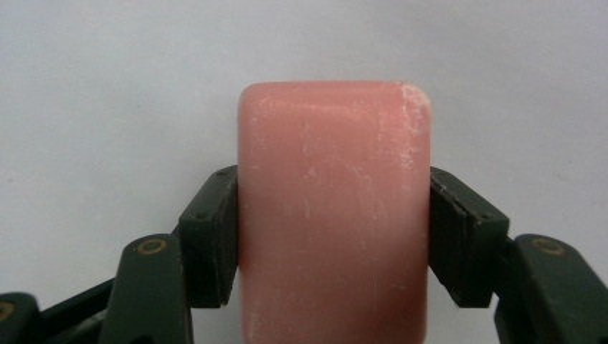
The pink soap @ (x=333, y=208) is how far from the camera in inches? 3.1 inches
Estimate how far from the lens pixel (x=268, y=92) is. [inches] 3.1 inches
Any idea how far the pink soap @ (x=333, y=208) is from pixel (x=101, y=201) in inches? 3.9 inches
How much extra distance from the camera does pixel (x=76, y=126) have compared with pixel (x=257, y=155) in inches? 1.7 inches
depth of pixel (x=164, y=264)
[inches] 2.4 inches
